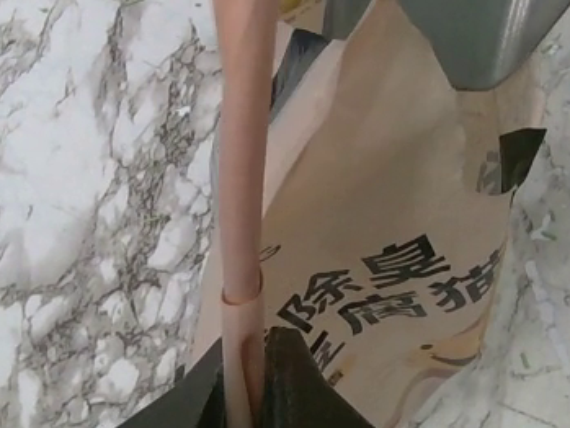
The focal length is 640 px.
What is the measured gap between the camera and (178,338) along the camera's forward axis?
391mm

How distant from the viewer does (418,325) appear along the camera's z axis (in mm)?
207

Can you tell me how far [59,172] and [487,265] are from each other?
1.074 ft

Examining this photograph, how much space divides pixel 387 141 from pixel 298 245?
3.0 cm

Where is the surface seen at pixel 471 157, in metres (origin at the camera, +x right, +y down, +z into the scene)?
(0.044, -0.013, 0.151)

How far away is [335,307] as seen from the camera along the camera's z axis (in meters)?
0.17

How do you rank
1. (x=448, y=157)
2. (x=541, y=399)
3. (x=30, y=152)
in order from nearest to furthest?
(x=448, y=157), (x=541, y=399), (x=30, y=152)

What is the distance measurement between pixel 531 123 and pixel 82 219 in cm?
32.2

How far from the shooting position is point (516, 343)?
0.34 metres

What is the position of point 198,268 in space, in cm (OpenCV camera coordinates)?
(-5.3, 3.4, 39.2)

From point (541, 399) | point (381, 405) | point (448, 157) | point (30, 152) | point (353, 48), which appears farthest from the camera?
point (30, 152)

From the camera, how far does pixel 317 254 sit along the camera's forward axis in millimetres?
149

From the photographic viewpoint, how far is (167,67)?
413 millimetres

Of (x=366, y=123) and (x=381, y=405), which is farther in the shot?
(x=381, y=405)

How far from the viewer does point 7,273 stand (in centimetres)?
43.1

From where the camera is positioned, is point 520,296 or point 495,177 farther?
point 520,296

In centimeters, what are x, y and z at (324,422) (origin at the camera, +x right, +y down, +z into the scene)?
(0.5, 2.9, 8.6)

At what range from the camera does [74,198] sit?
1.385 feet

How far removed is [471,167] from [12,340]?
368 mm

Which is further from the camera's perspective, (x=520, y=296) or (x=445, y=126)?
(x=520, y=296)

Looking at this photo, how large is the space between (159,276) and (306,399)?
1.033 ft

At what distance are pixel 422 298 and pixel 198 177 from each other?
0.24 metres

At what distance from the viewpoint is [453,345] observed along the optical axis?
23.2cm
